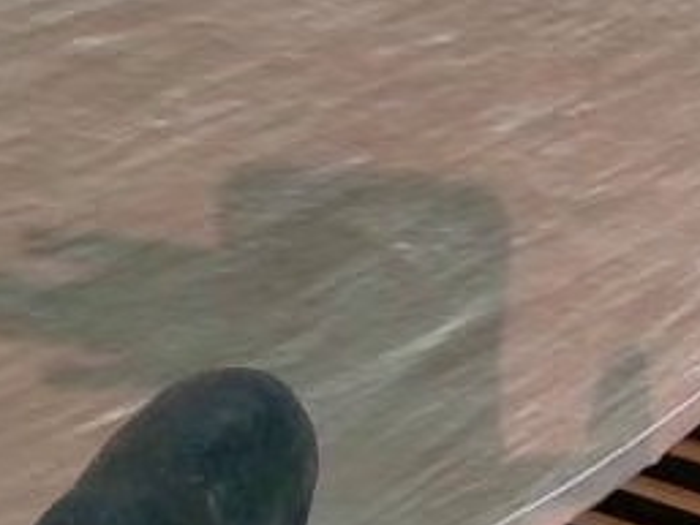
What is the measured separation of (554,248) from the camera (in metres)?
0.217

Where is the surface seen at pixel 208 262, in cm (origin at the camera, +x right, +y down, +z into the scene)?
(-2.0, 0.0, 16.8)

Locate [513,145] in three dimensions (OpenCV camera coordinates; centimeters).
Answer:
(2.9, -2.0, 19.4)

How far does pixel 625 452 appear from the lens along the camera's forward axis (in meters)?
0.270

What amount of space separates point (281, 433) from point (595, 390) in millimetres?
170

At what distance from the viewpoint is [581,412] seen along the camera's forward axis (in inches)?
9.95

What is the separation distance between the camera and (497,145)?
0.191 metres

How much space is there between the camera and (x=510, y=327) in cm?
22.2

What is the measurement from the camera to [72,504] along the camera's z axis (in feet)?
0.258

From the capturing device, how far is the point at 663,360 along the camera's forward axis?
26.5 cm

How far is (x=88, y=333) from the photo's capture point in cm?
16.4

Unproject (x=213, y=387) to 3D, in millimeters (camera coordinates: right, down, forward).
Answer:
(-11, 11, 95)

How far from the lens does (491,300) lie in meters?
0.213

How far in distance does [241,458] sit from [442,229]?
11.0cm
